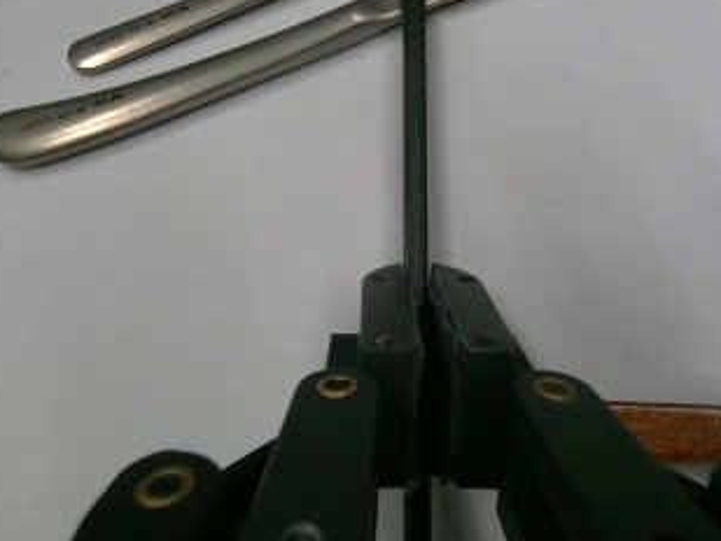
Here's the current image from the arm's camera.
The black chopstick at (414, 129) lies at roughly 13 cm from the camera.
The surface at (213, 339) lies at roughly 12 cm from the camera.
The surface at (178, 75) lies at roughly 14 cm from the camera.
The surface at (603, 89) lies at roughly 13 cm from the camera.
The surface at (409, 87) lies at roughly 13 cm from the camera.
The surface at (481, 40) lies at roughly 14 cm from the camera.
